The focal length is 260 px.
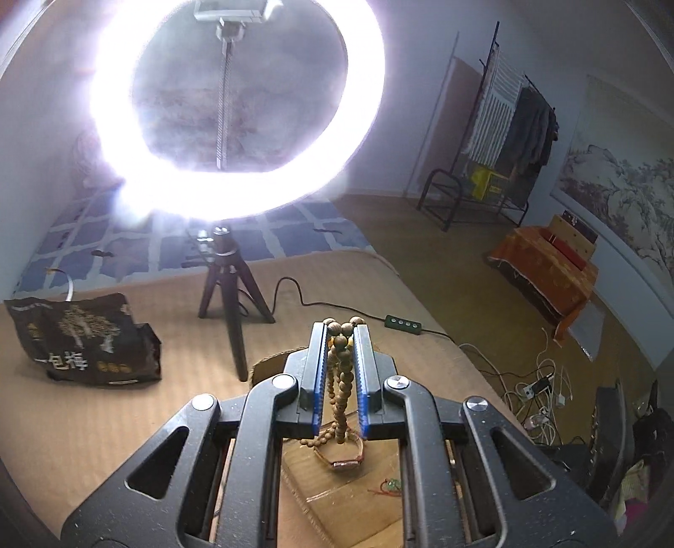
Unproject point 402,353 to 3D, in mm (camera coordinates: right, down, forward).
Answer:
(106, 144, 406)

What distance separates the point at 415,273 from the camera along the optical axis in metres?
1.244

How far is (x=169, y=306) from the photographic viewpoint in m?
0.364

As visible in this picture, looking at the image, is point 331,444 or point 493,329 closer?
point 331,444

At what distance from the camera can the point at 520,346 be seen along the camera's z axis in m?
0.946

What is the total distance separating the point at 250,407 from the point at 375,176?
1.955 metres

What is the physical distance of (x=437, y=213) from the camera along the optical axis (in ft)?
6.386

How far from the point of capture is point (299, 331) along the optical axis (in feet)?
1.319

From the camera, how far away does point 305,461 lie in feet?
0.778

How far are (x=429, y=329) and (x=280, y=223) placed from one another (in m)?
0.456

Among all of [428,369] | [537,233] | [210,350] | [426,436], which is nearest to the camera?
[426,436]

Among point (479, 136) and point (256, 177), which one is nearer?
point (256, 177)

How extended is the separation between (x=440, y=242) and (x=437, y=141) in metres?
0.934

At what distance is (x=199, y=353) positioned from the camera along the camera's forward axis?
0.319 meters

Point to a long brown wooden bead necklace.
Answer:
[339, 380]

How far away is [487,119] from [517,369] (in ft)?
5.242

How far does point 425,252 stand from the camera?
56.01 inches

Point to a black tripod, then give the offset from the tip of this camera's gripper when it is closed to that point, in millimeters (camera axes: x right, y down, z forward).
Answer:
[230,295], offset (-123, -2, 147)

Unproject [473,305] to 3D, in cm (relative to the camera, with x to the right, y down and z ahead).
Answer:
(65.2, 18.6, 112.5)
